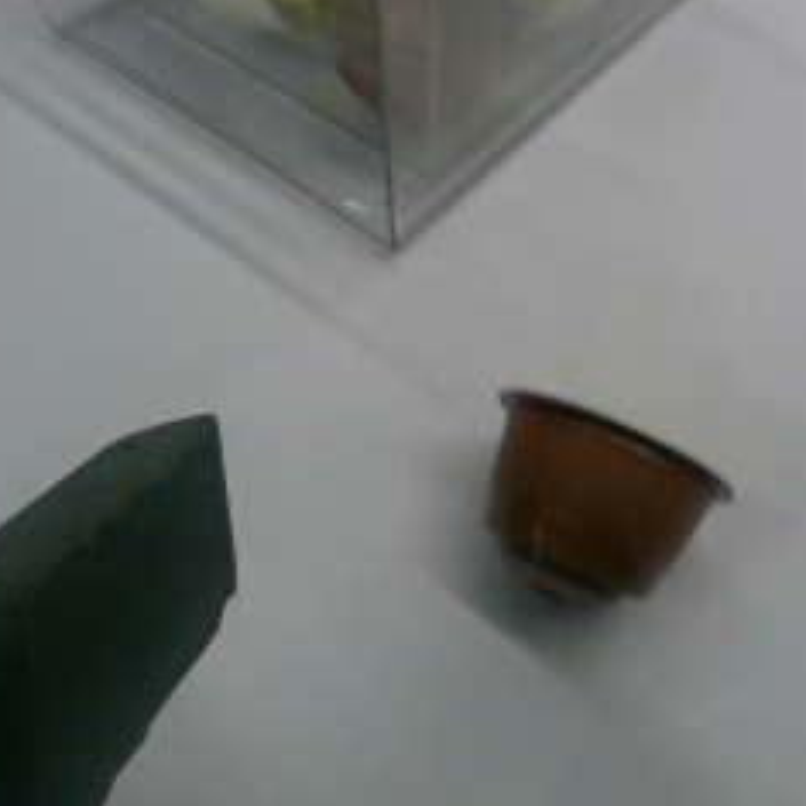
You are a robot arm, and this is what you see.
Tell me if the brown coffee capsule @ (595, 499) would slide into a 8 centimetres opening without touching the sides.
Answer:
Yes
